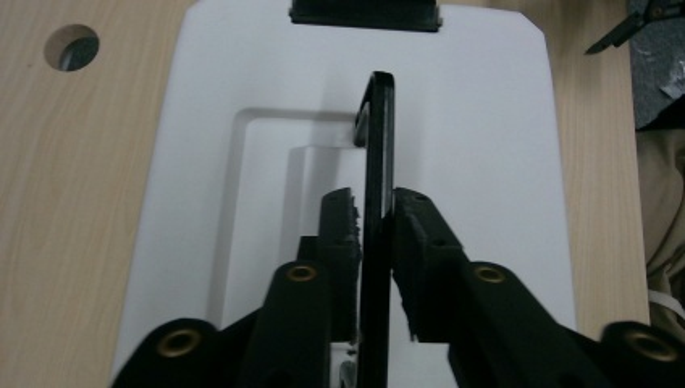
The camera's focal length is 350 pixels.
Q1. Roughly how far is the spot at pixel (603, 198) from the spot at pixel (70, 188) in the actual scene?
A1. 44.9 cm

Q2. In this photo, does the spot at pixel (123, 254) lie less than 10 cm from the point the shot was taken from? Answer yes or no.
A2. No

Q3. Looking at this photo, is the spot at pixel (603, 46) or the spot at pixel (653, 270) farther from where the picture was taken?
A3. The spot at pixel (653, 270)

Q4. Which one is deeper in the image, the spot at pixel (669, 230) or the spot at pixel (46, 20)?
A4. The spot at pixel (669, 230)

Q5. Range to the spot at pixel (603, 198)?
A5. 29.6 cm

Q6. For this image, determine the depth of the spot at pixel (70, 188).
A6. 29.0 cm

